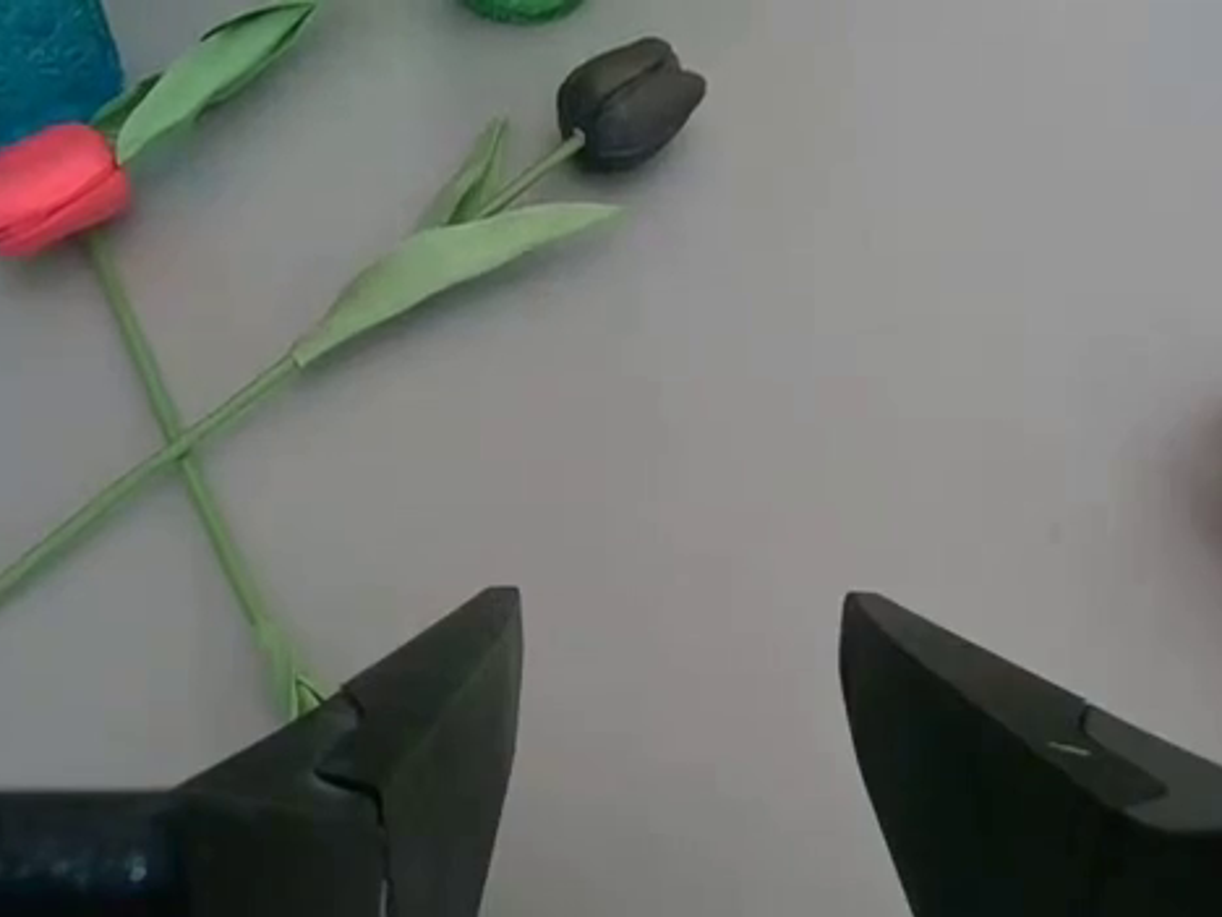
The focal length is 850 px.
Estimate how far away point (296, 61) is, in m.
0.293
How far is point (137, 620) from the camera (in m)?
0.214
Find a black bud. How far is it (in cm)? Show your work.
Location: (633, 103)
Opposite edges: (582, 145), (675, 53)
Size in the image = √((675 − 582)² + (145 − 53)²) = 131 px
Real size ≈ 4.2 cm
Depth = focal length × real size ÷ size in the image = 850 × 4.2 ÷ 131 = 27.3 cm
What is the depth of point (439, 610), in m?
0.216
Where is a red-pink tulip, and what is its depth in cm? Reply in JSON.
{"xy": [40, 189], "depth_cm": 23.2}
